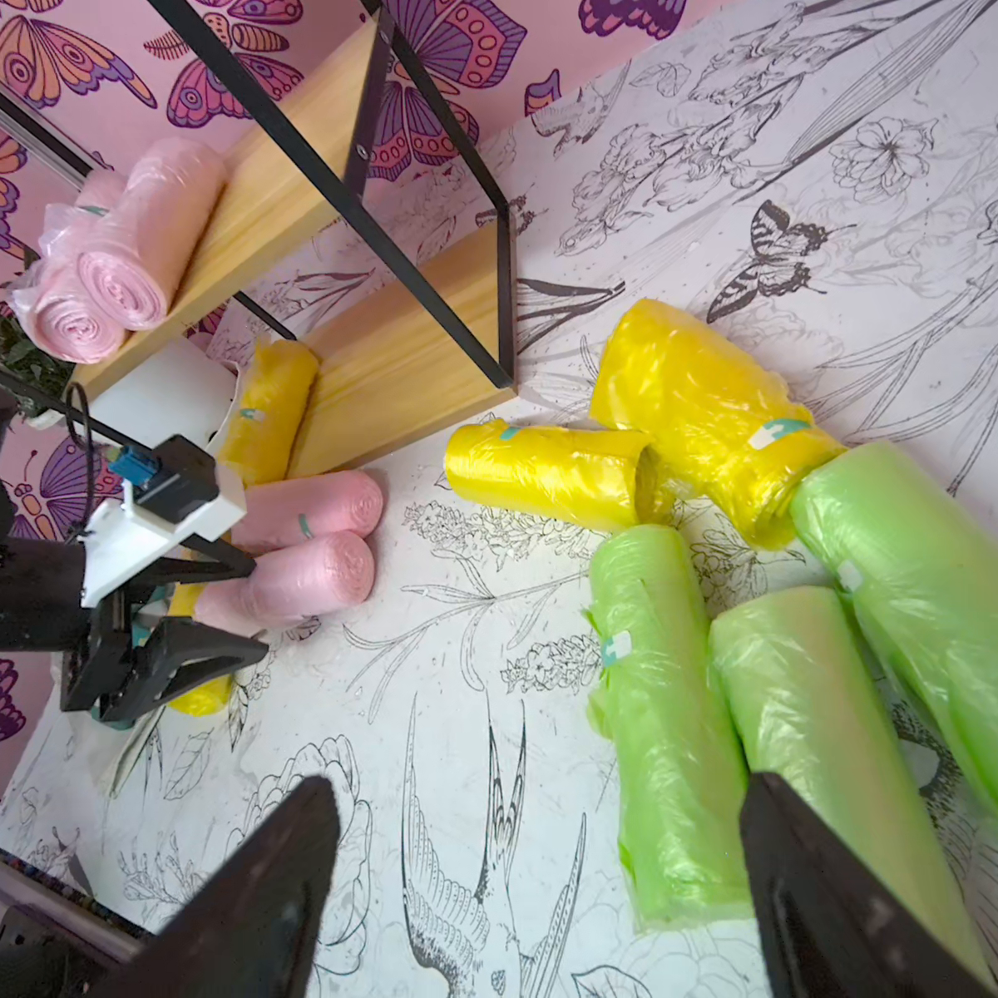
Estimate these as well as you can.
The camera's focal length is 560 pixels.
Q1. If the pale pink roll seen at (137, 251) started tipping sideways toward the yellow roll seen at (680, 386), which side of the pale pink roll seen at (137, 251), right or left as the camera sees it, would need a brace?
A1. Right

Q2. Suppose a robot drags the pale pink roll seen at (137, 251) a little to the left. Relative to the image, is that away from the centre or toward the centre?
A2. Away from the centre

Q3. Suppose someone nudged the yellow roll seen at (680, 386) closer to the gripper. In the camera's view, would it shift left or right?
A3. Left

